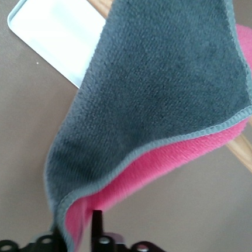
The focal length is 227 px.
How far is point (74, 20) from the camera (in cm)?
22.8
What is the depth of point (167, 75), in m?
0.14
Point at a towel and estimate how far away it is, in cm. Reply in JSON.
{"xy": [158, 82], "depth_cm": 14.0}
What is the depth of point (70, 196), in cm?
13.1
